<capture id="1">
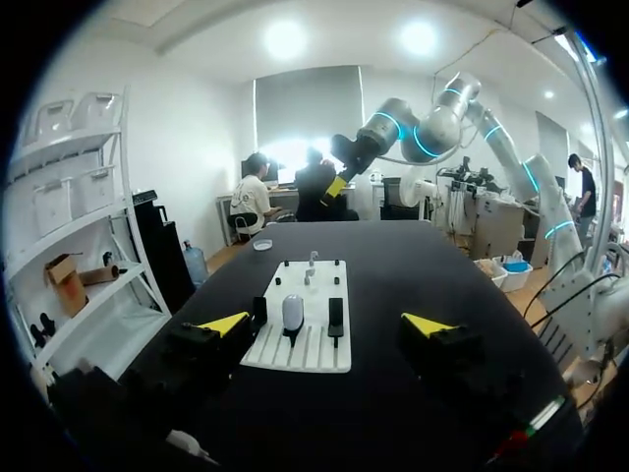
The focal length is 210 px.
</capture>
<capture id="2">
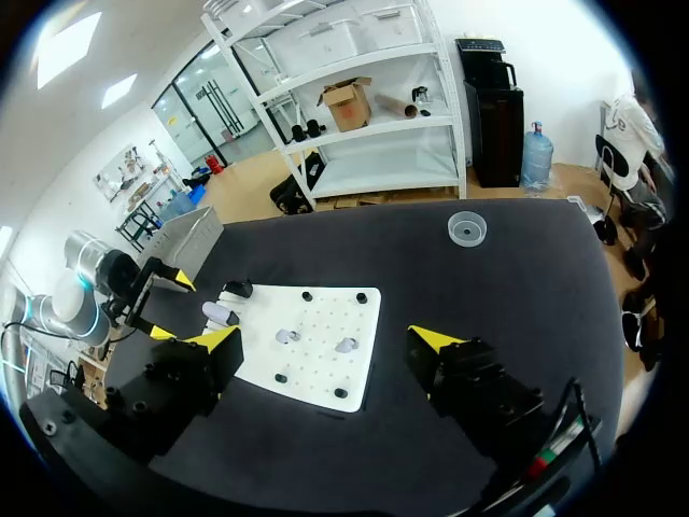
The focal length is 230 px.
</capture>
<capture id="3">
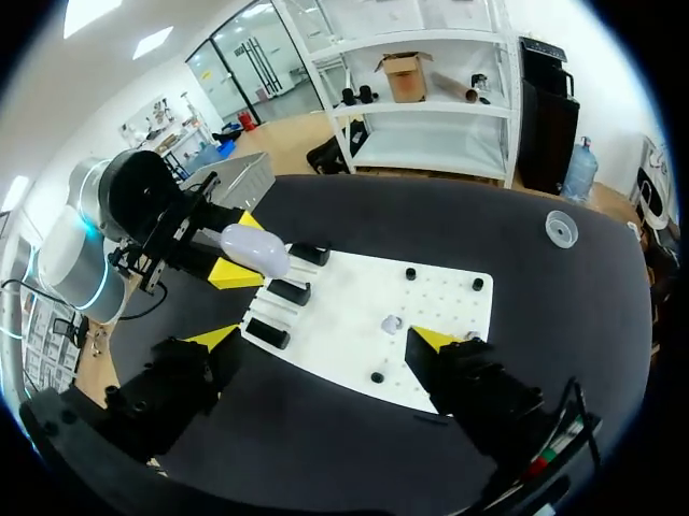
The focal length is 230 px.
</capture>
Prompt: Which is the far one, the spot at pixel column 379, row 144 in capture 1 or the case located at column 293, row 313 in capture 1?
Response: The spot at pixel column 379, row 144 in capture 1

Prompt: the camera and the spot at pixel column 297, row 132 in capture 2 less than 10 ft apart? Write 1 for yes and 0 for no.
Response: 1

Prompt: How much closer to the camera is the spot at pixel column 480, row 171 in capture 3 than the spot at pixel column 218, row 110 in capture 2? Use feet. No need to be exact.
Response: 6 ft

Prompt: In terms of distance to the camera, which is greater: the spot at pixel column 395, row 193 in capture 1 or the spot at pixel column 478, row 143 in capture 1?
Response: The spot at pixel column 478, row 143 in capture 1

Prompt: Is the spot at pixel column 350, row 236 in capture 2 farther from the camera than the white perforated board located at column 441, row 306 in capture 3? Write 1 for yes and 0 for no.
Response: 1

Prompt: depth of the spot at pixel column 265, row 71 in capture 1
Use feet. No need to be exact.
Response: 7 ft

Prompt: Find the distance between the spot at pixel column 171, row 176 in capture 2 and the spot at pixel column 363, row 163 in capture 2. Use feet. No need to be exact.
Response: 13 ft

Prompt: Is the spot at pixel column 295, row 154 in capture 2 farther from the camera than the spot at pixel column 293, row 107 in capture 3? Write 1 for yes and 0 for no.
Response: 0

